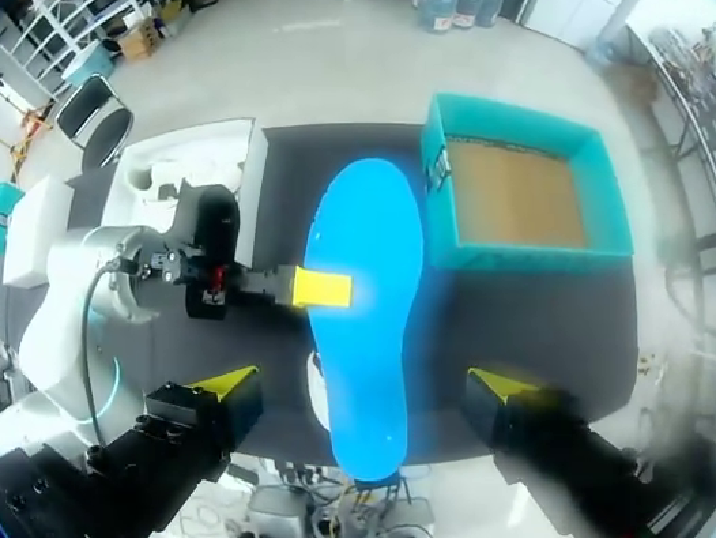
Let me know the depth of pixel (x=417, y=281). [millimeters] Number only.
207

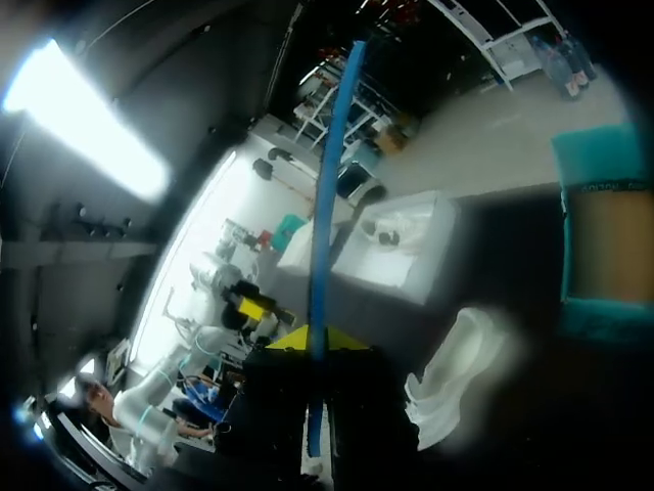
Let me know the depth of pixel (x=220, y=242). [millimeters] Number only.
1568

